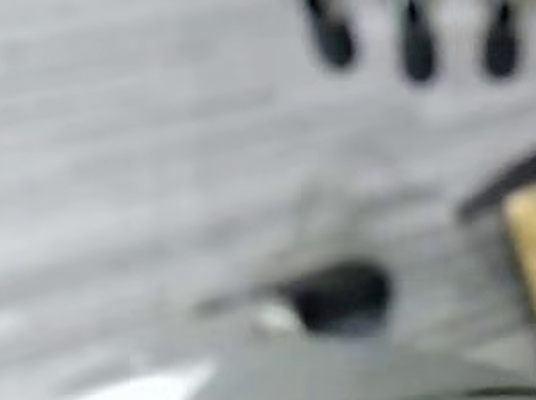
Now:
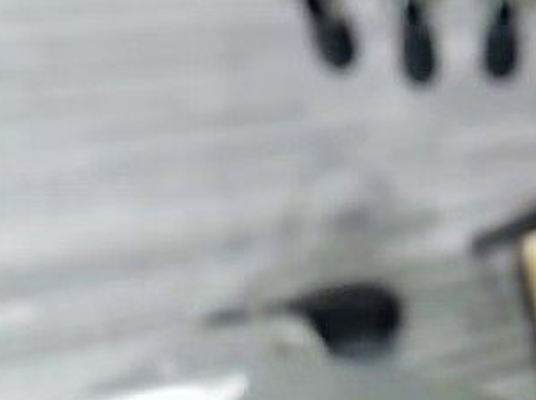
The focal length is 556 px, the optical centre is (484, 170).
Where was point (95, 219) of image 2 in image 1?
[71, 221]
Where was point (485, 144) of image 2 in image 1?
[460, 112]
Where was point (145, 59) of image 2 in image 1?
[104, 55]
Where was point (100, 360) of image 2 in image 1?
[93, 359]
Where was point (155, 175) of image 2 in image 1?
[128, 171]
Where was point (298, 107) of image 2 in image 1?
[266, 91]
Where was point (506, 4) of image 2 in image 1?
on the gripper
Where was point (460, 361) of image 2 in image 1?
[453, 328]
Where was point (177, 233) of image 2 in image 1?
[156, 228]
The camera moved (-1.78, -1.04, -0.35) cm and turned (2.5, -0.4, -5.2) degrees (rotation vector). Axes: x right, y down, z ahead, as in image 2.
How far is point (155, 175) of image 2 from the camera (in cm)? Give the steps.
Match in image 1: (128, 171)
Lens distortion: small
Corrected for the turn = (128, 171) rotated by (-2.5, 0.4, 5.2) degrees = (134, 163)
Shift in x = 134 - 155 = -21 px
Pixels from centre = 134 - 484 = -350 px
Depth = (focal length * move right - pixels from centre * move ahead) / shift = (556 * (-1.78) - (-350) * (-0.35)) / (-21) = (-989.68 - 122.5) / (-21) = -1112.18 / (-21) = 53.0 cm
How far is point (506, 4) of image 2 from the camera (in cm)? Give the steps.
Match in image 1: it moves with the camera, so can't triangulate
Depth by eye ~ 14.3 cm
